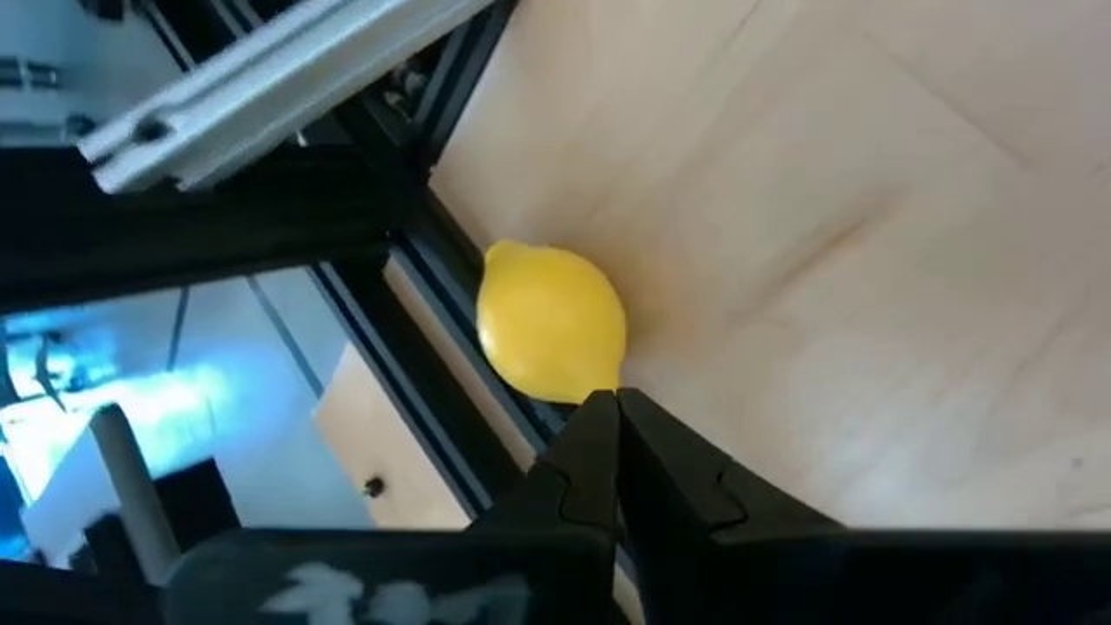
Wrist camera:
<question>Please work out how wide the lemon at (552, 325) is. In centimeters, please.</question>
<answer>Roughly 4.6 cm.</answer>
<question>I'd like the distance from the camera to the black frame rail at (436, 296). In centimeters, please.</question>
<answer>I'd say 21.4 cm.</answer>
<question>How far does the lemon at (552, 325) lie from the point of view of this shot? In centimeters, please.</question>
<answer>Somewhere near 16.5 cm.</answer>
